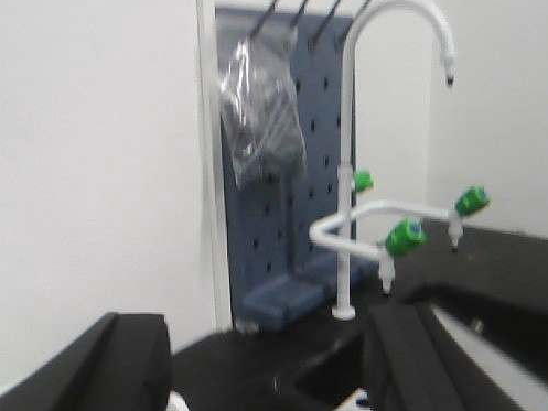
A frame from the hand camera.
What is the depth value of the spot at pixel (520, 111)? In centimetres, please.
Approx. 136.2cm
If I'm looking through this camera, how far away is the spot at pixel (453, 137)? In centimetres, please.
Approx. 148.9cm
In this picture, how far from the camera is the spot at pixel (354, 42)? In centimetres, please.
Approx. 89.6cm
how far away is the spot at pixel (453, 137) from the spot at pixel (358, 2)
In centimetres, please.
Approx. 50.3cm
